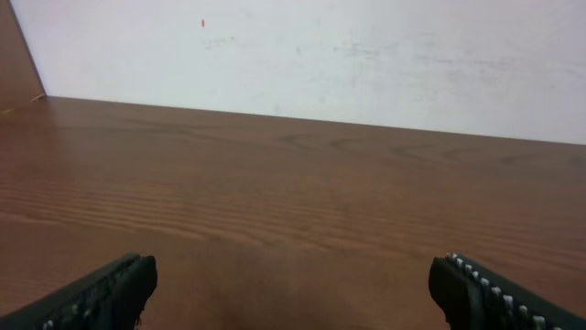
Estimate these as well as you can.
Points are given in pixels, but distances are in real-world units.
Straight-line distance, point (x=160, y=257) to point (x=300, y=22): 44.0 centimetres.
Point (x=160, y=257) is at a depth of 29.8 centimetres.
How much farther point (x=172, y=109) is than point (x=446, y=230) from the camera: 24.8 centimetres.
